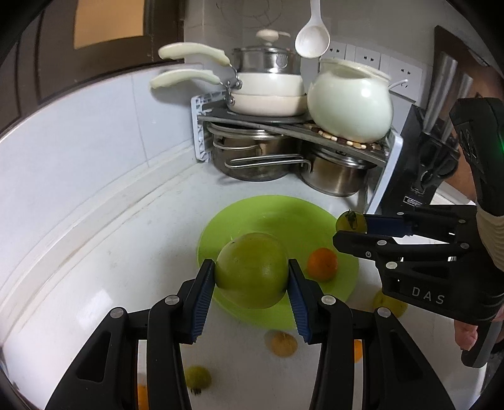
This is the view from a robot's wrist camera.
For the tan fruit seen at (283, 344) versus the pot rack seen at (283, 120) in the camera frame, the vertical direction is down.
Relative to the white jar, the large green apple is on the left in the image.
toward the white jar, the camera-relative depth direction for the large green apple: farther
The depth of the tan fruit seen at (283, 344) relative to the pot rack seen at (283, 120), from the camera's perspective: closer.
depth from camera, the white jar vs the lime-green plate seen at (277, 214): closer
